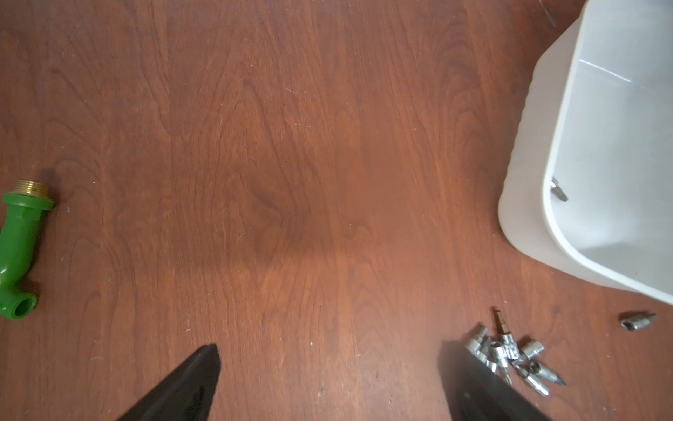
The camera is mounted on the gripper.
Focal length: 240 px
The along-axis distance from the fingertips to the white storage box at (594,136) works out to 20.3 cm.
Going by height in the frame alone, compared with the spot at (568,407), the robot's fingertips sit higher.
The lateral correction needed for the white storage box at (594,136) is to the right.
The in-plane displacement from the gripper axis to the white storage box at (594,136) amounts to 28.7 cm to the right and 4.3 cm up.
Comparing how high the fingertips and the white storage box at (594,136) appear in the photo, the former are lower.
